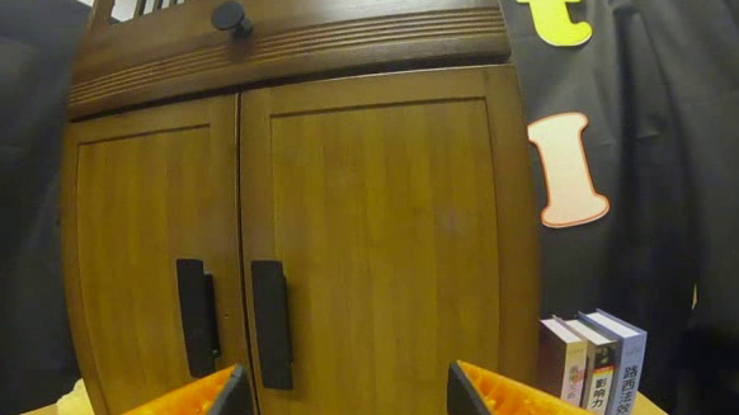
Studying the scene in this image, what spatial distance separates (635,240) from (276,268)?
84.8 cm

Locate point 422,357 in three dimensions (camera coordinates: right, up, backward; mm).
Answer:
(51, -160, -358)

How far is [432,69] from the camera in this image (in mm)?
376

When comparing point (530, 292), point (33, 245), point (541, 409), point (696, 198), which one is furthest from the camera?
point (33, 245)

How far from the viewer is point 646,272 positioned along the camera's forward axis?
2.567ft

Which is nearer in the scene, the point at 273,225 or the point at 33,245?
the point at 273,225

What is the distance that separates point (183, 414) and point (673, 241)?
3.193ft

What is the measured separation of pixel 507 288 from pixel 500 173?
116mm

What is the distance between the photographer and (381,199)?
0.370 meters

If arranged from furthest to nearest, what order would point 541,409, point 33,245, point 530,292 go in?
1. point 33,245
2. point 530,292
3. point 541,409

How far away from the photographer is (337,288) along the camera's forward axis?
0.374 meters

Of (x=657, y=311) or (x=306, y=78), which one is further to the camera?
(x=657, y=311)

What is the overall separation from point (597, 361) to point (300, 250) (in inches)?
14.98

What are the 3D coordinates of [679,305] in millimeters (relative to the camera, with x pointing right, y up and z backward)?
(712, -264, -706)

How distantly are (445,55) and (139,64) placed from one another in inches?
14.55

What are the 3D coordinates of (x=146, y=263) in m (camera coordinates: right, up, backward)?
(-0.250, -0.075, -0.407)

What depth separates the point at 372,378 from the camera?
367 millimetres

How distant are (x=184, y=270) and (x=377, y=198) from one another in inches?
8.07

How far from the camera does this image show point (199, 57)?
1.342 feet

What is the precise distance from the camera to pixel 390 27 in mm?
378

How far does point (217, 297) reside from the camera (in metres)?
0.393

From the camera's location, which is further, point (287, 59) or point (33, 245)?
point (33, 245)

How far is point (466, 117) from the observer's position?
0.357m
